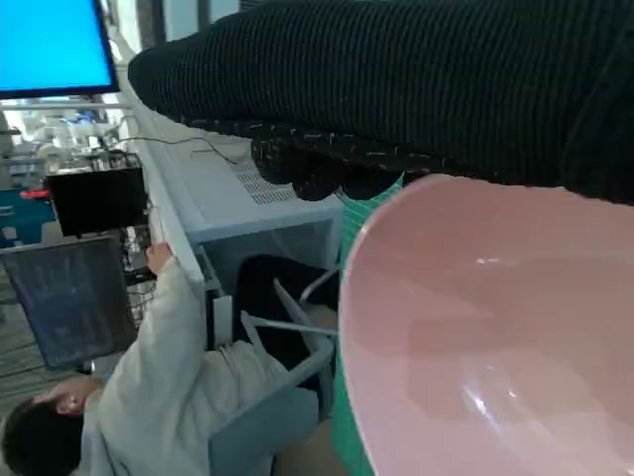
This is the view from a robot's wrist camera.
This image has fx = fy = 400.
Pick the farther one: the surface at 560,274 or the surface at 303,354.
the surface at 303,354
For this image, determine the depth of the surface at 167,307. Report lengths in centimetres.
around 83.5 centimetres
Any idea how far the surface at 528,176 is from the surface at 167,307? Report lengths in centimetres.
around 86.8 centimetres
From where this photo was taken, how far away is the surface at 528,176? Report lengths in centimetres.
around 5.2 centimetres
Distance between the surface at 303,354 and the surface at 523,333 please
Report lengths in centimetres.
around 98.6 centimetres
What's the 3D distance the surface at 411,243 to the surface at 417,282? Report lengths in centimetres.
around 1.8 centimetres
